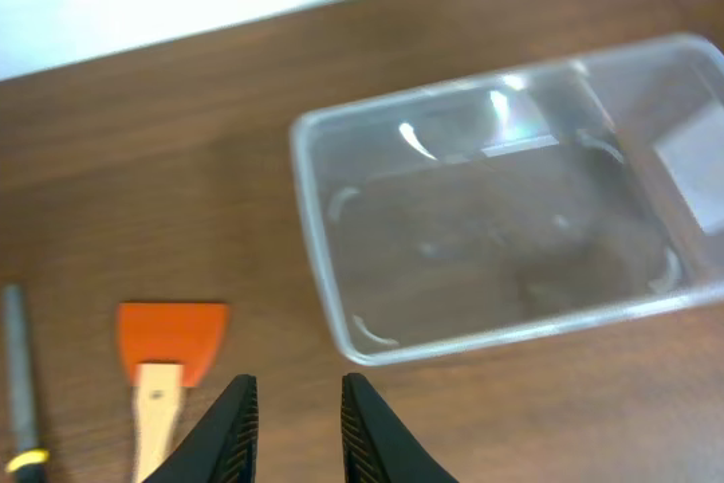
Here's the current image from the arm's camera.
[request] If the right side of the image is trimmed away right up to the gripper, is the orange blade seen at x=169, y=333 removed?
[reply] No.
[request] Camera's-eye view: which sideways move, left or right, would carry the gripper clear of the orange blade?
[reply] Right.
